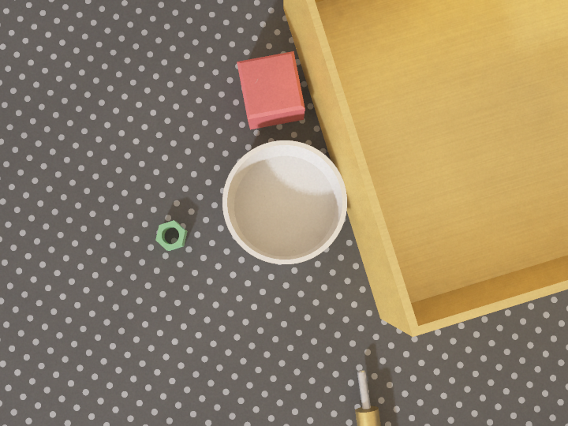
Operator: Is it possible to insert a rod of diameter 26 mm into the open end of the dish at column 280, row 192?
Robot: yes
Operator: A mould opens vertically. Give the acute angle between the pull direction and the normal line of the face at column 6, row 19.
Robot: 0 deg
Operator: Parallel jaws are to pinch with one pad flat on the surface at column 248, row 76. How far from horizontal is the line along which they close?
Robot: 90 deg
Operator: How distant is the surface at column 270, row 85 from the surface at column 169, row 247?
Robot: 90 mm
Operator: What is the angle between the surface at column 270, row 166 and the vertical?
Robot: 90 deg
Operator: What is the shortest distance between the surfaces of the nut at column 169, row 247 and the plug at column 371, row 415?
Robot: 103 mm
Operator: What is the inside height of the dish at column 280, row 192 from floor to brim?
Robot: 18 mm
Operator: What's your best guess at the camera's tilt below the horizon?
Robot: 85 deg
